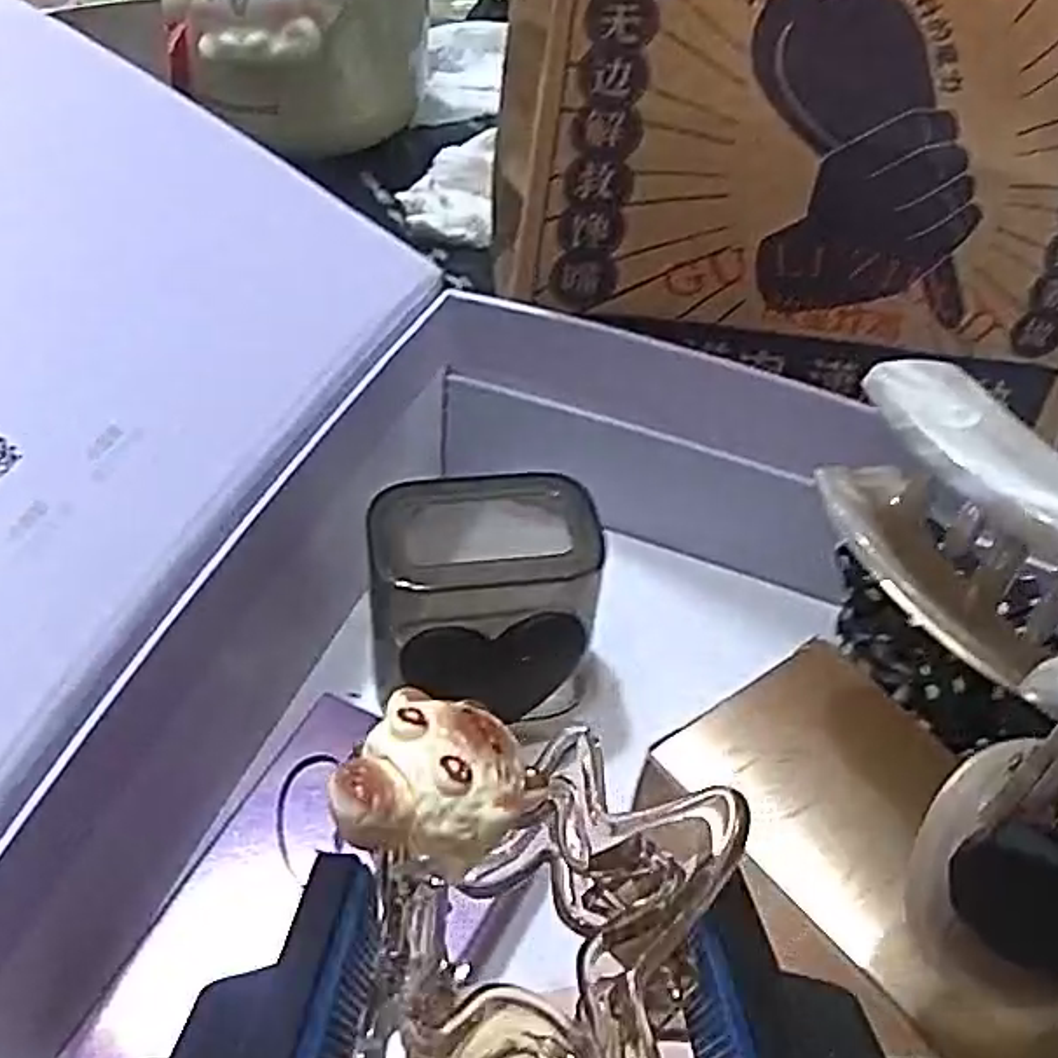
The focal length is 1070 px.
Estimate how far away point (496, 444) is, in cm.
25.5
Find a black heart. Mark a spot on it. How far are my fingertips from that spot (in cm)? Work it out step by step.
Where the fingertips would meet: at (514, 890), depth ≈ 13.1 cm
Black heart: at (515, 669), depth ≈ 20.2 cm
Ahead = object depth - fingertip depth = 20.2 - 13.1 = 7.1 cm
Right of the fingertips ≈ 0.0 cm
Down from the fingertips ≈ -2.4 cm
Distance = √(ahead² + right² + down²) = √(7.1² + 0.0² + (-2.4)²) = 7.5 cm
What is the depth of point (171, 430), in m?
0.178
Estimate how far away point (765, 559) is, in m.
0.248
